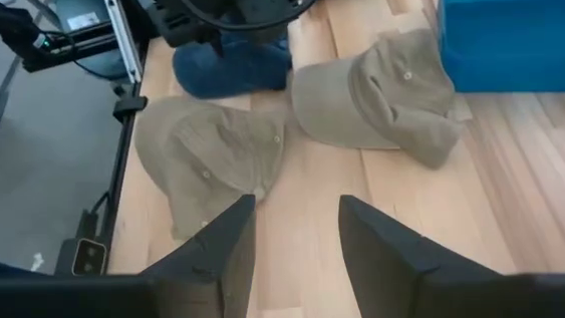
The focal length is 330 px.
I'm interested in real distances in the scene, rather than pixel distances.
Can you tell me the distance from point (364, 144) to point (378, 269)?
0.331 m

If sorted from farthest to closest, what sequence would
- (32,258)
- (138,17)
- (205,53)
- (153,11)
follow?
1. (32,258)
2. (138,17)
3. (205,53)
4. (153,11)

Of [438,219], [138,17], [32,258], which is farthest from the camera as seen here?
[32,258]

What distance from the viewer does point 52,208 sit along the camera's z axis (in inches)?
58.35

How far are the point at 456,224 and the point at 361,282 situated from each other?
0.297m

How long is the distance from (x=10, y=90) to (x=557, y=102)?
273.4 centimetres

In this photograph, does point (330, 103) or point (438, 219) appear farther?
point (330, 103)

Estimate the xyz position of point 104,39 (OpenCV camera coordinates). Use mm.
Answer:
(-351, -236, 621)

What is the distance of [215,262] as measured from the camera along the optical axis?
0.202 ft

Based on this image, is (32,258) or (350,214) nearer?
(350,214)

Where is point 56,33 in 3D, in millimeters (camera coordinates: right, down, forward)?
(-458, -254, 631)

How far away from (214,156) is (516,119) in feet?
1.155

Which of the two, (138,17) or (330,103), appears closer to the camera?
(330,103)

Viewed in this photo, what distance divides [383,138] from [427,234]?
11.3 centimetres

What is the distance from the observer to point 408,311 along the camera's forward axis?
0.066 meters

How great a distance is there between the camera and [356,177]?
1.271ft

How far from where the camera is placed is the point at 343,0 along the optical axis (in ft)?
1.773

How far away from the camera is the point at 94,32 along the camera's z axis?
2.050 ft

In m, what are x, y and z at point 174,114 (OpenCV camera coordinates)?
(-0.144, -0.059, 0.426)

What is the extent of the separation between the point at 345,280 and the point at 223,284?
30.6 centimetres

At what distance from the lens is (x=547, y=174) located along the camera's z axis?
0.344 meters

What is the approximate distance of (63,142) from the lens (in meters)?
1.686

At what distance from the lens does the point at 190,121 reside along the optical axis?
16.06 inches
